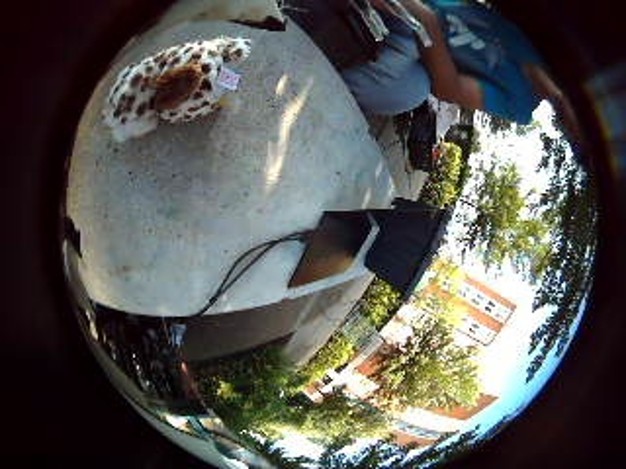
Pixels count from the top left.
I want to know how far point [329, 98] is from point [413, 309]. [centimeters]

Roughly 593.7 centimeters.

I want to know how far point [272, 296] is from point [249, 98]. [centimeters]

Roughly 44.8 centimeters.

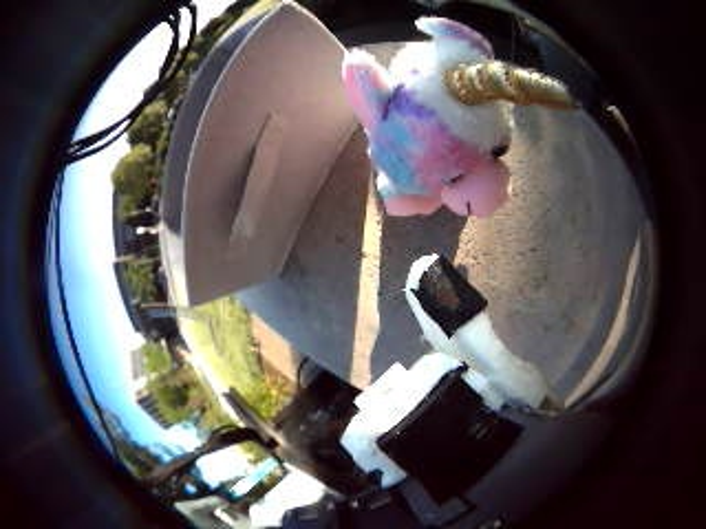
I want to know how far point [279, 276] is from point [309, 135]. [centimeters]

Roughly 24.4 centimeters.

I want to know how far point [334, 139] is from point [294, 146]. [centimeters]

Roughly 5.4 centimeters.

